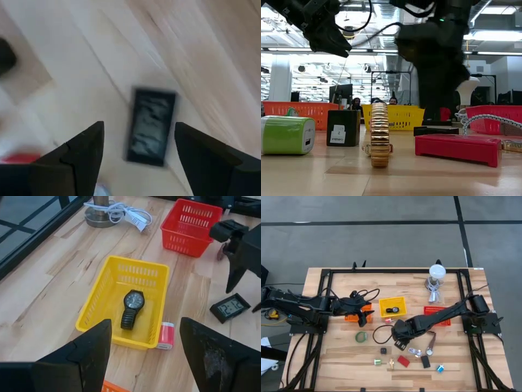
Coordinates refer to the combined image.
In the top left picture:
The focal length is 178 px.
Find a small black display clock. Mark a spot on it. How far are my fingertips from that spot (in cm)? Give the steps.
Where the fingertips would meet: at (140, 129), depth ≈ 10.9 cm
Small black display clock: at (150, 126), depth ≈ 14.0 cm
Ahead = object depth - fingertip depth = 14.0 - 10.9 = 3.1 cm
Right of the fingertips ≈ 1.1 cm
Down from the fingertips ≈ 0.3 cm
Total distance = sqrt(ahead^2 + right^2 + down^2) = sqrt(3.1^2 + 1.1^2 + 0.3^2) = 3.3 cm
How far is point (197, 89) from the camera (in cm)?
14.5
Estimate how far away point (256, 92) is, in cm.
14.0
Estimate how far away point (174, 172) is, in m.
0.156
